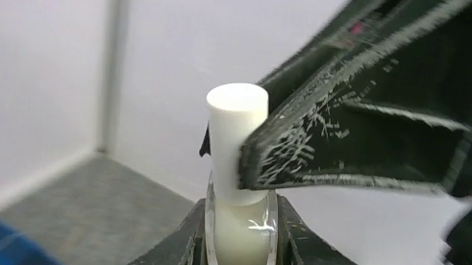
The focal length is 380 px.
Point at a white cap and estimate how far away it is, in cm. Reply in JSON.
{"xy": [237, 105], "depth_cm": 9.4}
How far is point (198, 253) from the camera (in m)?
0.095
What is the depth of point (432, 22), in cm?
10.3
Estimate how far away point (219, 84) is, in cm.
84.3
